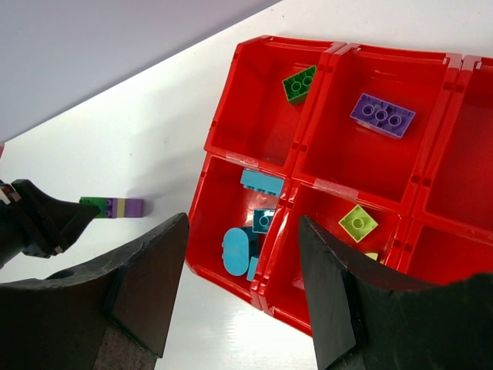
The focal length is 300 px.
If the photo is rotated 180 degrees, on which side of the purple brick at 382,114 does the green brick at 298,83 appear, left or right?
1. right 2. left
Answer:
1
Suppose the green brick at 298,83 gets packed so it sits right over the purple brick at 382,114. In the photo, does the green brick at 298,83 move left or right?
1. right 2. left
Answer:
1
